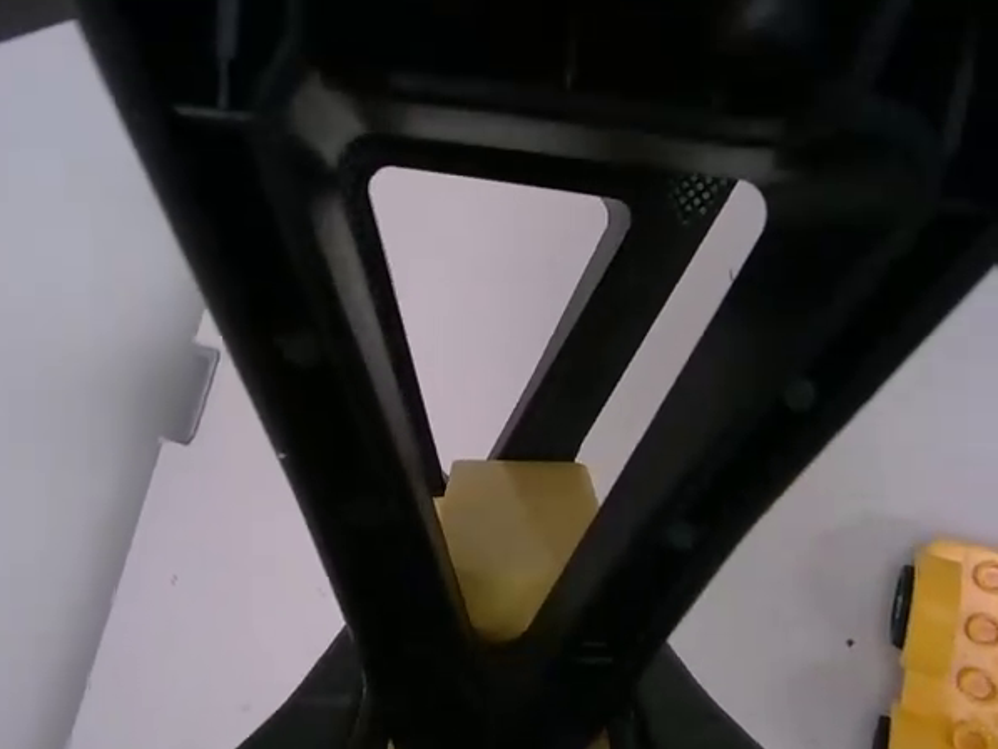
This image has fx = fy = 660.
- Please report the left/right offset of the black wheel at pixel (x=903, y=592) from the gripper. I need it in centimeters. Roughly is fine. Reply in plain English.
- Something like 14 cm to the right.
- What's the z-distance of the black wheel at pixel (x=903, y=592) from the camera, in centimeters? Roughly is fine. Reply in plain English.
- Approximately 21 cm.
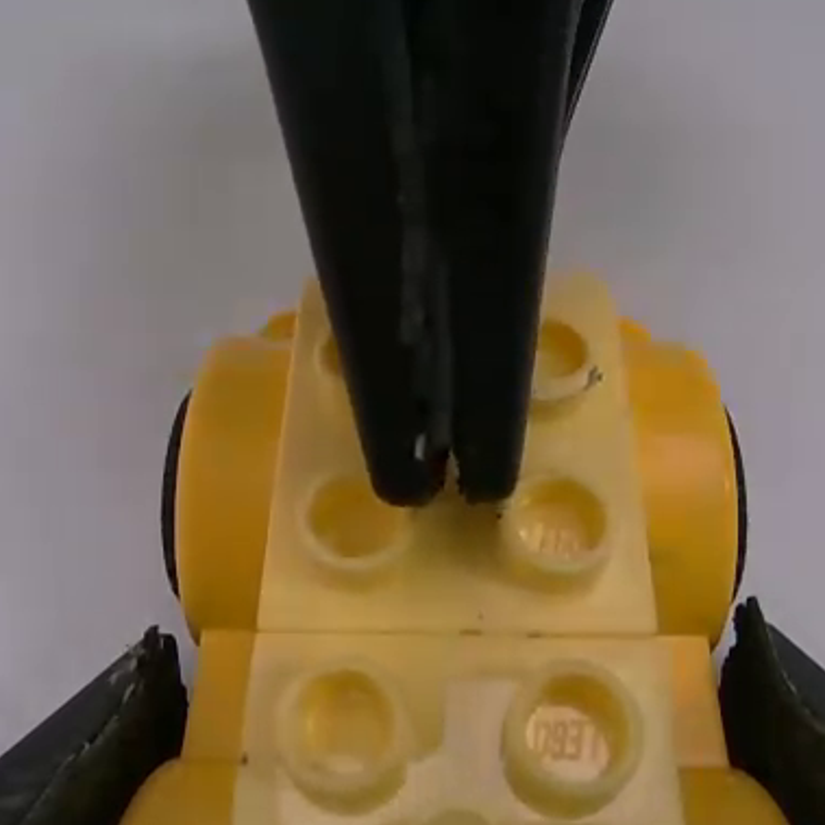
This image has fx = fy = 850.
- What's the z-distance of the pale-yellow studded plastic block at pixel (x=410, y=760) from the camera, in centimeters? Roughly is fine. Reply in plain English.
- Approximately 6 cm.
